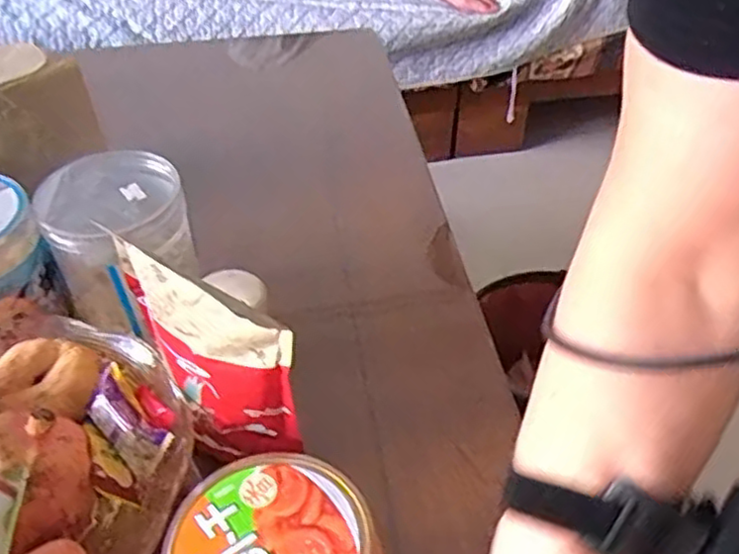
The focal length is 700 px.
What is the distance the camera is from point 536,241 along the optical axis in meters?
1.833

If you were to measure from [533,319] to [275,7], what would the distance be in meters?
0.879

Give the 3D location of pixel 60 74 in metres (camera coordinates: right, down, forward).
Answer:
(-0.270, -0.177, 0.613)

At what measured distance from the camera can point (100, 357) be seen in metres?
0.464

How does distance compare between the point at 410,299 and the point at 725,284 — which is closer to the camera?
the point at 725,284

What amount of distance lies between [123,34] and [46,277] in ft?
3.842

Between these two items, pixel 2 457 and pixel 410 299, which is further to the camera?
pixel 410 299

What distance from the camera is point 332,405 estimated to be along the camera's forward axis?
1.669 feet

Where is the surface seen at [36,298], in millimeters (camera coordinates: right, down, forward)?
(-235, 15, 493)

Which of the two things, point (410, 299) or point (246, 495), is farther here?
point (410, 299)

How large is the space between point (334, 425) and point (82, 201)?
245mm

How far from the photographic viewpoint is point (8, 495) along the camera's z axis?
33.2cm

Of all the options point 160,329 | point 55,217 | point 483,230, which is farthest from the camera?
point 483,230

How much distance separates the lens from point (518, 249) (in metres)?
1.823

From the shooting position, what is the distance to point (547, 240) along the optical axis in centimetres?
182.9

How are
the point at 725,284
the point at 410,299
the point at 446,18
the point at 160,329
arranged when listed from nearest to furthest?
the point at 725,284 < the point at 160,329 < the point at 410,299 < the point at 446,18

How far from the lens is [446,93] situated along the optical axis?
64.52 inches

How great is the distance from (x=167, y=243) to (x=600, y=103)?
5.081 feet

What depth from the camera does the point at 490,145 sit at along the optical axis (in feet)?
5.891

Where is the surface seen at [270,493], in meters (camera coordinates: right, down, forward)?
(-0.050, 0.109, 0.354)

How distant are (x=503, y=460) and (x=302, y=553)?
193 millimetres

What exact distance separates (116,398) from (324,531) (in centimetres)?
16.9

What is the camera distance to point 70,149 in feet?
2.336
